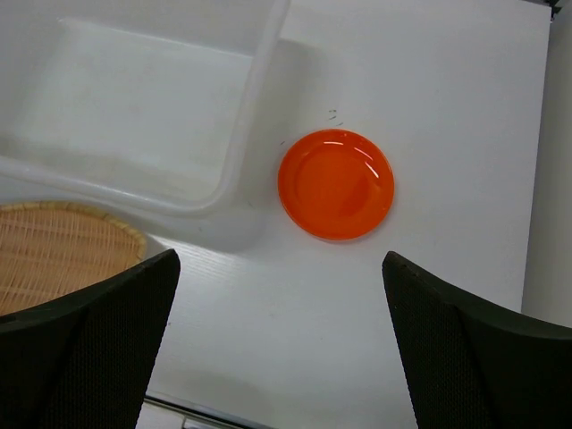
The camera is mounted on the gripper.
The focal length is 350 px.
**Question:** Would the small orange plate go between two walls 95mm apart?
Options: No | Yes
**Answer:** No

**Question:** What's the distance between the small orange plate at [336, 185] and the woven dish at [60, 248]?
Options: 359mm | 624mm
**Answer:** 359mm

